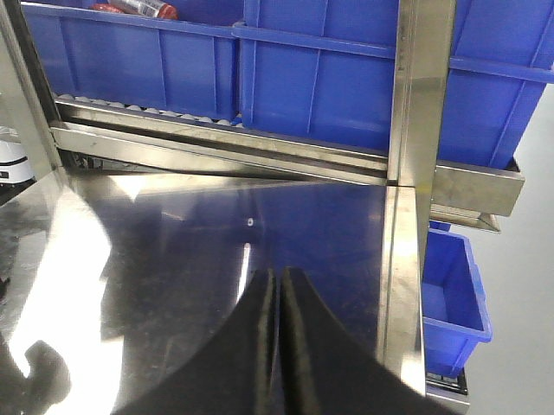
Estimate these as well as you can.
Prompt: Say which is more distant from the camera: the spot at <331, 265> or the spot at <167, 145>.
Response: spot at <167, 145>

Prompt: Of the spot at <177, 103> and the spot at <492, 70>, is the latter farther from the camera? (yes/no)
Response: no

Prompt: Quick sanity check: the spot at <86, 15> more than 40 inches out from the camera? (yes/no)
Response: no

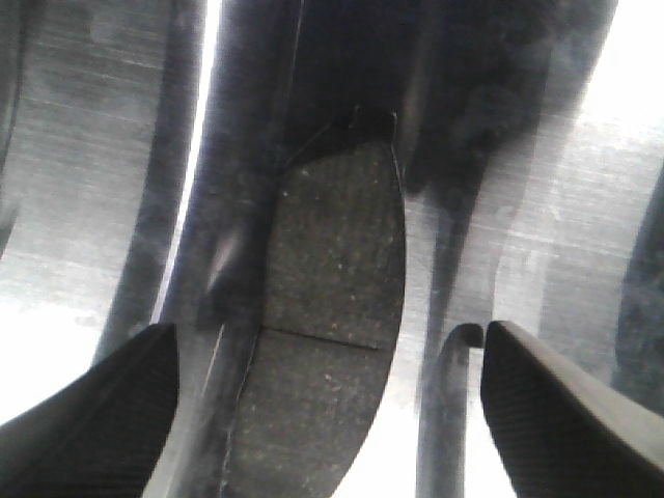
Prompt: Say which is more distant from the camera: the spot at <34, 453> or the spot at <344, 188>.
Response: spot at <344, 188>

Prompt: Quick sanity check: the spot at <324, 354> more than 7.6 inches out from the camera? (yes/no)
Response: no

